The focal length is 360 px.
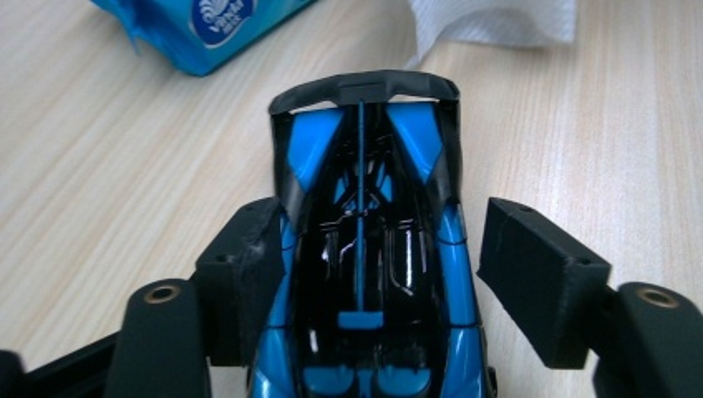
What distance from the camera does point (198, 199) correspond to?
0.519ft

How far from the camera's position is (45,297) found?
14.7 centimetres

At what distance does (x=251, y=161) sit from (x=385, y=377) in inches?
4.30

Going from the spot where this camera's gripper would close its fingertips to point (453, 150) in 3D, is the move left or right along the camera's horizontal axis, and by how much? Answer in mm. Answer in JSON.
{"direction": "right", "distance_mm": 25}

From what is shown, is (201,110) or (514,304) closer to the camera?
(514,304)

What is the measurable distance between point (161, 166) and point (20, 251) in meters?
0.07

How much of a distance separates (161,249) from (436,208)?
11.3 centimetres

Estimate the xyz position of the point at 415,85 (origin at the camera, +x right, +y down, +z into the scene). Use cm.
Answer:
(2.3, -4.1, 12.9)

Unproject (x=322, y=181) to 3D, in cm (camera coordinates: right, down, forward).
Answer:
(-1.0, -0.6, 12.0)

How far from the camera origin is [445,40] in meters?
0.18

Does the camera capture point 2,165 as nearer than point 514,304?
No

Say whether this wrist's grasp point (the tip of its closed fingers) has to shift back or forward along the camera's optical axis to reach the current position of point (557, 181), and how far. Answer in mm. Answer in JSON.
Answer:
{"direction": "forward", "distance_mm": 25}

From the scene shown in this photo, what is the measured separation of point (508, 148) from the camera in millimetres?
148

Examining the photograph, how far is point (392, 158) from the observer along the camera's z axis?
0.12m

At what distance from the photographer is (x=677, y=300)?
0.06m

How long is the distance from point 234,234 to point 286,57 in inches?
5.69

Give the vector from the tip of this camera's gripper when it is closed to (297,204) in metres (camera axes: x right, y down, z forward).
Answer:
(-0.027, -0.006, 0.003)

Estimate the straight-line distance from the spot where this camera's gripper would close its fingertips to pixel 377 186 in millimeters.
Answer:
12

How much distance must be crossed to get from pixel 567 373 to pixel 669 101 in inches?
4.74

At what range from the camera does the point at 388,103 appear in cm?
12.9

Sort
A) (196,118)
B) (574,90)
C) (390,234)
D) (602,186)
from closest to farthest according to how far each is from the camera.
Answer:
(390,234) → (602,186) → (574,90) → (196,118)

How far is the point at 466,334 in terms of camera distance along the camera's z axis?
0.315 ft

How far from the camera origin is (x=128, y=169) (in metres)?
0.17

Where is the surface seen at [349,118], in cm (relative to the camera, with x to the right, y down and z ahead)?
(-0.1, -2.9, 12.8)

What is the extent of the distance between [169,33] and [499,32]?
6.31 inches

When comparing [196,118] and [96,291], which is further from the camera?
[196,118]

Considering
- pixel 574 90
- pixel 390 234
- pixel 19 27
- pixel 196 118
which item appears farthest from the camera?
pixel 19 27
